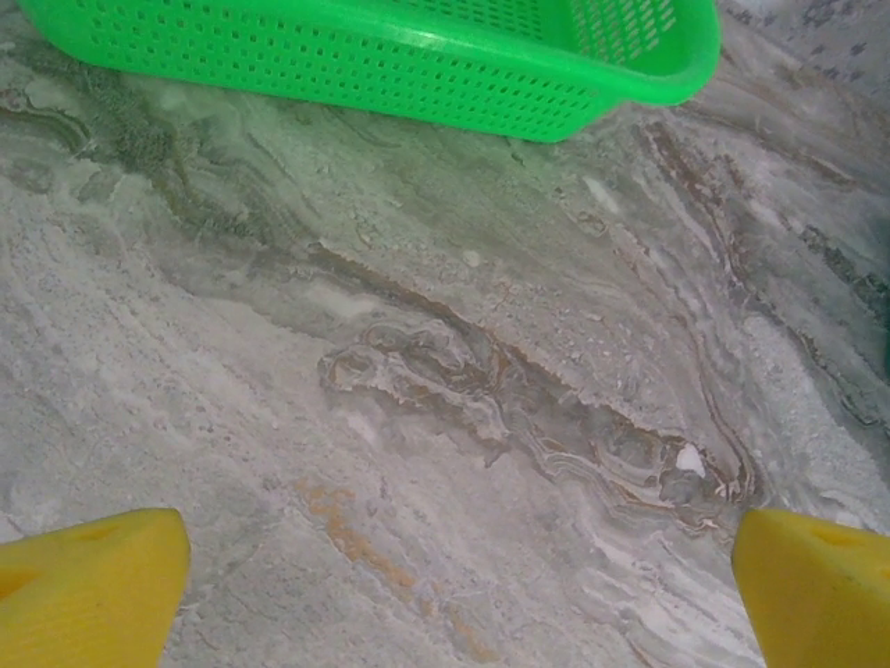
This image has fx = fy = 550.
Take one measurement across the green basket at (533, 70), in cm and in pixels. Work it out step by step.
Actual span ≈ 30.6 cm
Edge pixels: (121, 70), (714, 70)
Span in pixels = 714 - 121 = 593 px
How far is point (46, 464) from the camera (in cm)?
21.5
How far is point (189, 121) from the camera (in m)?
0.28
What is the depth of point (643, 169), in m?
0.39
